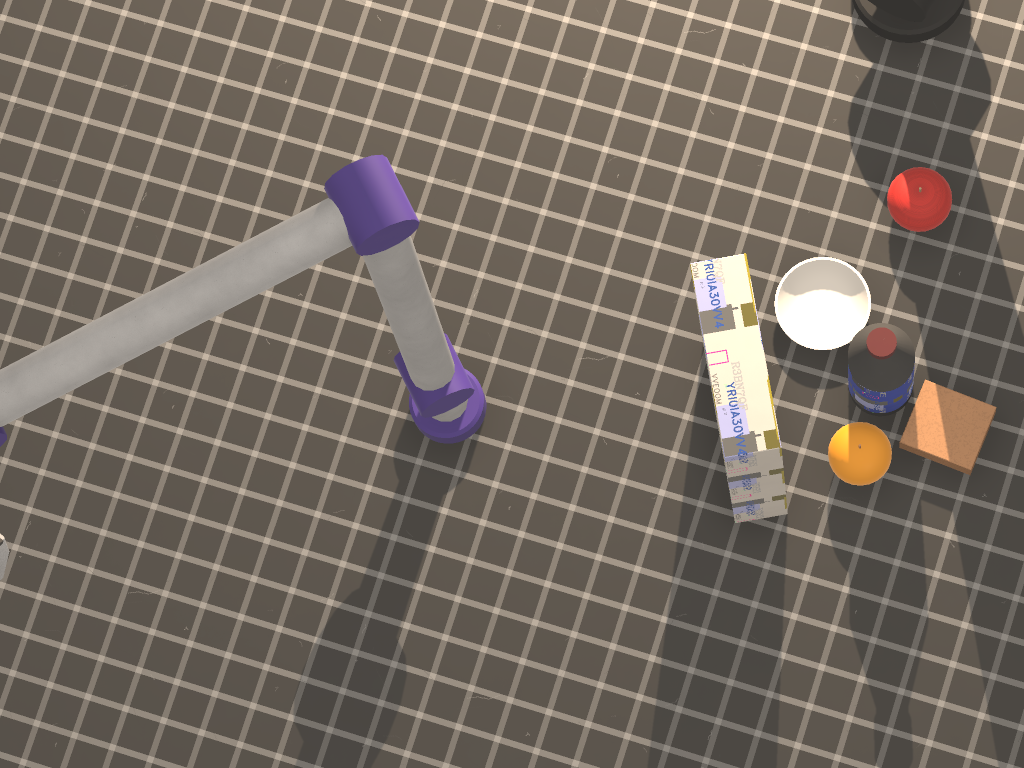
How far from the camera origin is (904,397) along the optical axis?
3.869 meters

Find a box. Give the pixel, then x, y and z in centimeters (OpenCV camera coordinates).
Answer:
[947,427], at (45.0, 4.5, 387.5)

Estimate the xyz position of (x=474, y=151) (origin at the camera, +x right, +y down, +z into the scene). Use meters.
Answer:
(-0.040, -0.249, 4.018)

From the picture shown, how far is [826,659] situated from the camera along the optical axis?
3858 millimetres

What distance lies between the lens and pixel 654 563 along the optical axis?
3897 mm

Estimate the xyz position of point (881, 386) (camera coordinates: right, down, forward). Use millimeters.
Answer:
(373, 3, 3785)

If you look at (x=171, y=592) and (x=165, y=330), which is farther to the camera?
(x=171, y=592)

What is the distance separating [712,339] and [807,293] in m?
0.353

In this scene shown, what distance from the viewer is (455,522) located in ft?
12.881

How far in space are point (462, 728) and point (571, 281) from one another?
19.25 inches

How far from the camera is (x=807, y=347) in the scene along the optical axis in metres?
3.912

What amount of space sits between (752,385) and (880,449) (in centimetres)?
29.4

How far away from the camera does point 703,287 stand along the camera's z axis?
3629 millimetres

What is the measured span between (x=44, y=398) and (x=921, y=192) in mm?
1030

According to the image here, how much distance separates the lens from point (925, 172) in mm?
3911

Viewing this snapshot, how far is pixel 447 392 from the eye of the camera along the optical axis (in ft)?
12.390
